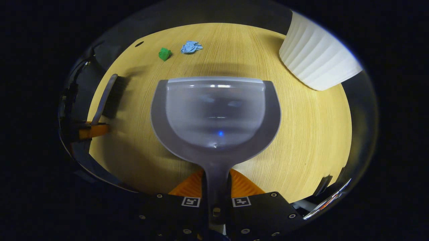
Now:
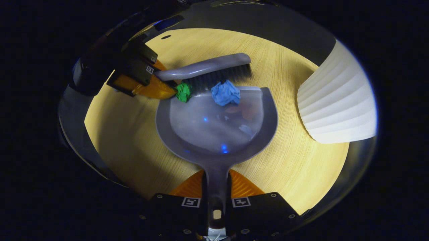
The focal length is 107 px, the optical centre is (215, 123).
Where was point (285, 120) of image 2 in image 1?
[279, 77]
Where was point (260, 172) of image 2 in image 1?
[283, 125]
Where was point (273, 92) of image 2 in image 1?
[259, 59]
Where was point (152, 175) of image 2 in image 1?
[176, 169]
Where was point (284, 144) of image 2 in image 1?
[289, 95]
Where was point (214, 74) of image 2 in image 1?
moved
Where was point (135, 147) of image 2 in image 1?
[146, 146]
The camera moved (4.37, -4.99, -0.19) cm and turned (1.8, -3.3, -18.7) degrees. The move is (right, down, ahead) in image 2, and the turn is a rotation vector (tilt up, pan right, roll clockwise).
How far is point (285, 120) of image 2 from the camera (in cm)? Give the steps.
Same point in image 1: (279, 77)
Lens distortion: too large to triangulate
Depth by eye ≈ 18.3 cm
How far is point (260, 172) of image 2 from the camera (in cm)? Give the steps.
Same point in image 1: (283, 125)
Lens distortion: too large to triangulate
Depth by eye ≈ 16.2 cm
